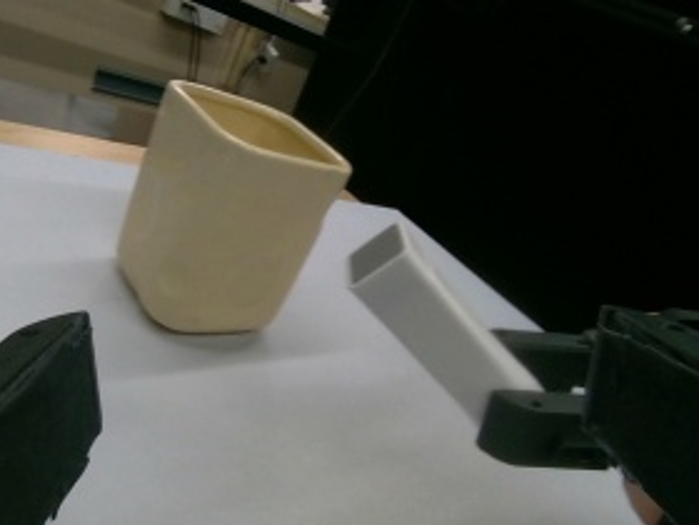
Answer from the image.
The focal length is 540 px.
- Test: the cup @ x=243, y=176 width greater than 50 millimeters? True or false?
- true
